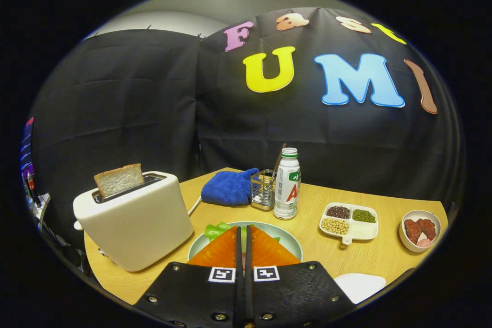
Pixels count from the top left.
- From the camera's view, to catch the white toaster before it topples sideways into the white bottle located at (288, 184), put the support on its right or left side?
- Right
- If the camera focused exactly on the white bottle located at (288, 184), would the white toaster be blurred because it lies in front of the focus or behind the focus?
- In front of the focus
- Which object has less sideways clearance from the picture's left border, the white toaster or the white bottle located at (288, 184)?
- The white toaster
